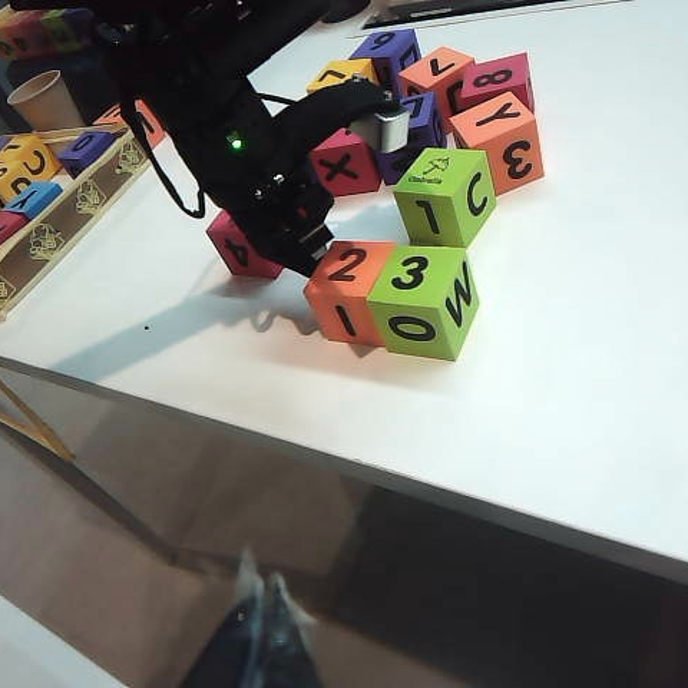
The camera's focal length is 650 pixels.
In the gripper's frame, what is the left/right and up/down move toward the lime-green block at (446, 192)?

0.085 m right, 0.066 m down

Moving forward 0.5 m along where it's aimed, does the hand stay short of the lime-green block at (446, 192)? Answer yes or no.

no

